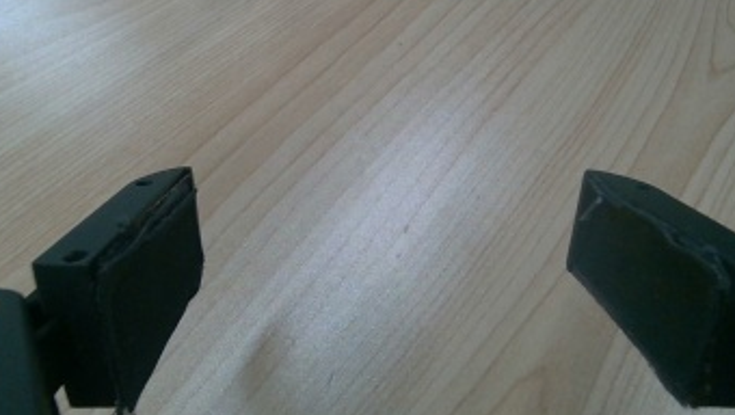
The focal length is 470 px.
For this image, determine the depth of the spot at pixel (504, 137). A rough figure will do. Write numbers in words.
Seven inches.
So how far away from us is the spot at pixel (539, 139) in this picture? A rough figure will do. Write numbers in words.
Seven inches.
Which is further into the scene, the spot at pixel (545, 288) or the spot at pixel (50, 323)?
The spot at pixel (545, 288).
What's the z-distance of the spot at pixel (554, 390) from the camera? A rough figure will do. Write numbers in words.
Five inches.
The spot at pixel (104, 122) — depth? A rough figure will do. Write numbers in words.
Seven inches.
